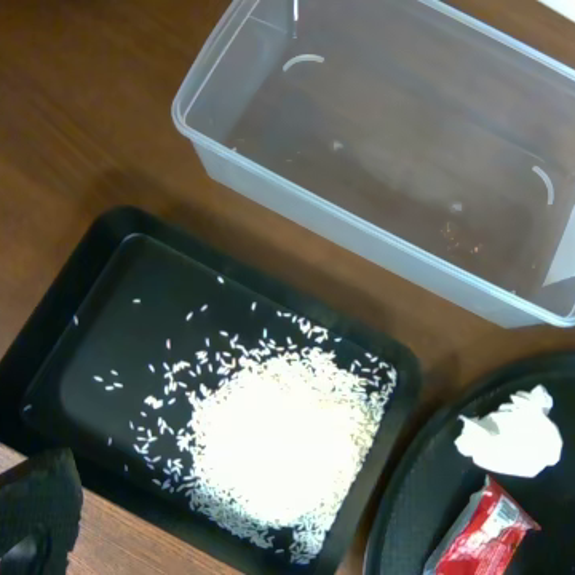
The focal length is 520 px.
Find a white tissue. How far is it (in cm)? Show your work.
Position in the image: (510, 441)
Edges: (472, 457), (551, 423)
Apparent span = √((551 - 472)² + (457 - 423)²) = 86 px
True span ≈ 6.3 cm
Distance from the camera = focal length · true span / apparent span = 520 · 6.3 / 86 = 38.1 cm
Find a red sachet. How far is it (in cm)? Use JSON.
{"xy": [473, 551], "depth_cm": 38.3}
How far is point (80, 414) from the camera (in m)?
0.388
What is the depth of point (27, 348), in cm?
37.2
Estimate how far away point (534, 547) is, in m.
0.401
